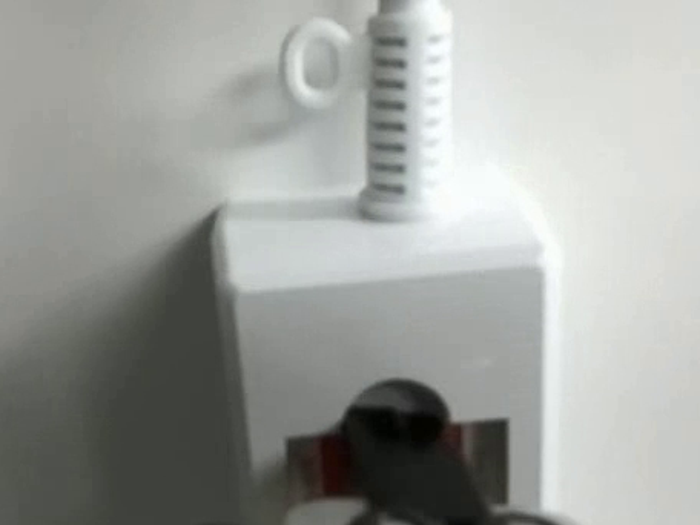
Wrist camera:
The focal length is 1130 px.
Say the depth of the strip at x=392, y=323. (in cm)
That's 16.5 cm.
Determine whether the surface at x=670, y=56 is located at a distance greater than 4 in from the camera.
Yes.
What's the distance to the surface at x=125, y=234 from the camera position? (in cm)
I'd estimate 19.6 cm.
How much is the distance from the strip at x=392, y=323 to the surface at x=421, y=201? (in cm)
Roughly 2.2 cm.
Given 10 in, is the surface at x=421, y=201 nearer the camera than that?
Yes.
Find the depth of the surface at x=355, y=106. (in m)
0.193 m.
